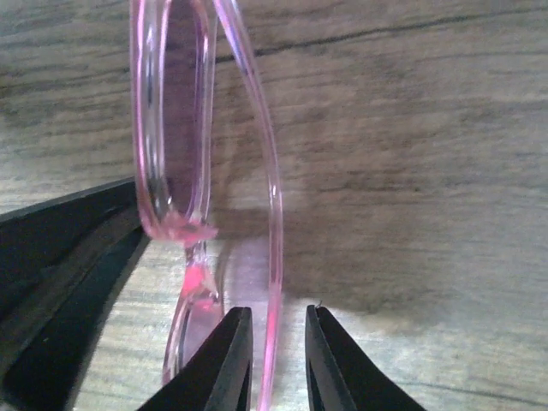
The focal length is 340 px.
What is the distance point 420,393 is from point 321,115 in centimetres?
9.2

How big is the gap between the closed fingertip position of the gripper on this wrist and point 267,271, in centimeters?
1.8

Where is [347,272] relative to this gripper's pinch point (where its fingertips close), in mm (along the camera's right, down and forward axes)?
(21, -14, 6)

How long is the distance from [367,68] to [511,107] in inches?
1.41

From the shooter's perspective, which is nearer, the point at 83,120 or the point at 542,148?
the point at 542,148

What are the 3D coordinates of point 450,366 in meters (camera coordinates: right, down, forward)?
(0.054, 0.049, 0.101)

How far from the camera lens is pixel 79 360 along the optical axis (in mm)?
78

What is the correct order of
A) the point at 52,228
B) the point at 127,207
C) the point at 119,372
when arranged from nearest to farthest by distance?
1. the point at 52,228
2. the point at 127,207
3. the point at 119,372

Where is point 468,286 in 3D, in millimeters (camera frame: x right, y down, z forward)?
(55, 23, 93)

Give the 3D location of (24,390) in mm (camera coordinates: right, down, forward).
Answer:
(-53, 40, 71)

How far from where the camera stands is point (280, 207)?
101 millimetres

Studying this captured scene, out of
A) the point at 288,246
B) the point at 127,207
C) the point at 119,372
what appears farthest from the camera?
the point at 119,372

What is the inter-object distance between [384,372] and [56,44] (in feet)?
0.488

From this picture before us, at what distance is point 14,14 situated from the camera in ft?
0.349

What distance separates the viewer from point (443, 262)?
9.3 cm

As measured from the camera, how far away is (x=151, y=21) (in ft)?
0.310

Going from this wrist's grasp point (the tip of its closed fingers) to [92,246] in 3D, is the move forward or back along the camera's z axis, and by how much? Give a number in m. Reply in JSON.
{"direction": "back", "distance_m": 0.022}

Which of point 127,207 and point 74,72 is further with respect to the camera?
point 74,72

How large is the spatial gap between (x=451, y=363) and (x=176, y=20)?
0.129 meters

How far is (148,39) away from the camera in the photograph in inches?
3.76

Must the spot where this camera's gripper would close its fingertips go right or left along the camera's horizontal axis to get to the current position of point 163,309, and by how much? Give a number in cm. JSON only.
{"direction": "left", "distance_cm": 4.1}

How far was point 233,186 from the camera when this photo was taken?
0.338 ft

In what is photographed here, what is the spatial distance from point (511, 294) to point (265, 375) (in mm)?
82

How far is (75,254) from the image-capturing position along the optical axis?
6.5 centimetres

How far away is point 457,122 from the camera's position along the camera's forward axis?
0.275 feet

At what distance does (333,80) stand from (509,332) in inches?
3.41

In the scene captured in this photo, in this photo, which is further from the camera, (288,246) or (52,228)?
(288,246)
